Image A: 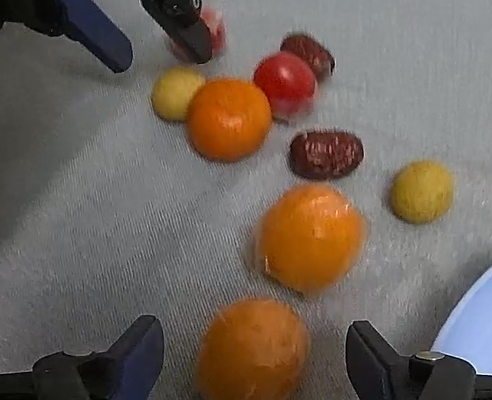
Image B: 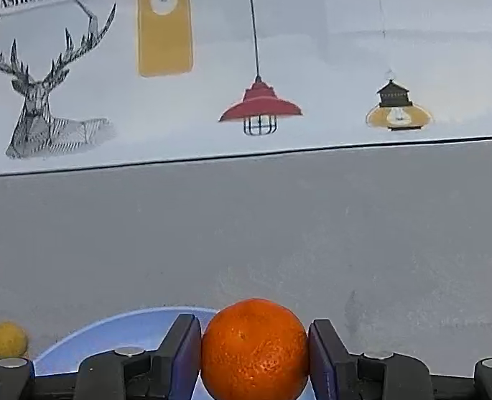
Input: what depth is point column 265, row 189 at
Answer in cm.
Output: ~45.4 centimetres
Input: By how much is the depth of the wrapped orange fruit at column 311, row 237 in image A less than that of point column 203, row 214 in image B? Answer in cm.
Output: 24.9 centimetres
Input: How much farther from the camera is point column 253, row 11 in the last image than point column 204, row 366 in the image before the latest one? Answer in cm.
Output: 38.7 centimetres
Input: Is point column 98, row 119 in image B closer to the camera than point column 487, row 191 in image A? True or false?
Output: False
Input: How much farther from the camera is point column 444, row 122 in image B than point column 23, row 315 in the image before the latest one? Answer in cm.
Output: 29.5 centimetres
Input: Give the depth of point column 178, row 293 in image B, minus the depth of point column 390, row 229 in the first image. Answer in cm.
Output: 15.0 centimetres
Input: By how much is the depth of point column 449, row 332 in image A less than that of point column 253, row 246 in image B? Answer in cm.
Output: 23.5 centimetres
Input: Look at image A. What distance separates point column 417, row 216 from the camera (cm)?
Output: ~21.8 centimetres
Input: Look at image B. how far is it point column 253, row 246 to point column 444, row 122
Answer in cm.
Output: ~23.7 centimetres
